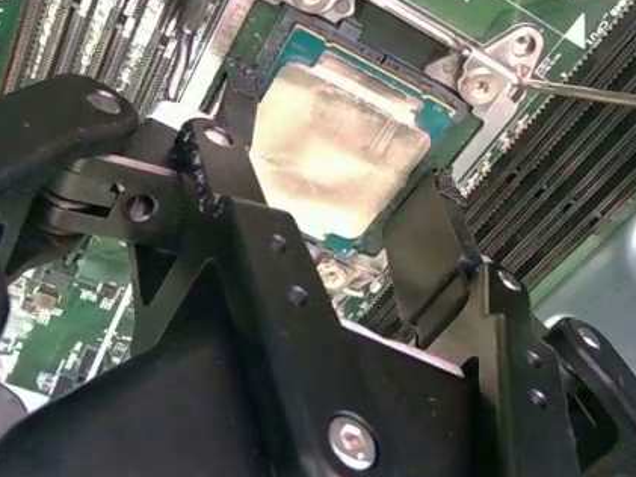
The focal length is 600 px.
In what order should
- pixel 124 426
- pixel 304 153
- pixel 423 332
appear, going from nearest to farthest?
pixel 124 426
pixel 423 332
pixel 304 153

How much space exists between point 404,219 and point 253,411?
9.4cm

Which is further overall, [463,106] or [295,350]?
[463,106]

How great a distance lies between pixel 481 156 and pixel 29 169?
11.4cm

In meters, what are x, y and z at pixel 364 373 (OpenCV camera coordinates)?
(0.006, 0.016, 0.074)

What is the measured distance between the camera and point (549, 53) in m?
0.141

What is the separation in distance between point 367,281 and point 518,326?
0.083 m

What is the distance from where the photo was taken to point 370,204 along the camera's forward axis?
159 millimetres

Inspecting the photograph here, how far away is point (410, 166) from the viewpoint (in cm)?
15.3

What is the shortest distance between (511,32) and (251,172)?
2.91 inches

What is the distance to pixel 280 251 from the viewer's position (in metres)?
0.086

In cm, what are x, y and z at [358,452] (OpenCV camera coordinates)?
(0.4, 2.2, 6.3)

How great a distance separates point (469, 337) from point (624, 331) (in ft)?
0.274

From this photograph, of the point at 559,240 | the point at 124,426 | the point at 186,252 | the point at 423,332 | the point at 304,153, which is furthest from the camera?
the point at 559,240

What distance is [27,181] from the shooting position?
0.080 meters

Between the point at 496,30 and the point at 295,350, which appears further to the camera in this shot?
the point at 496,30

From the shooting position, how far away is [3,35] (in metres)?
0.126

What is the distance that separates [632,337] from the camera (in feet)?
0.537

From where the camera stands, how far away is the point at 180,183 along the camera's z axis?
0.104 meters

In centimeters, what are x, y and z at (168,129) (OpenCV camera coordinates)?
(-2.9, -2.2, 11.6)

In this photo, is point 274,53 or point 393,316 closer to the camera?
point 274,53

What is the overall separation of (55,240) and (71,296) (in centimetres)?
10.2

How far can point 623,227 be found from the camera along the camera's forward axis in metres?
0.175
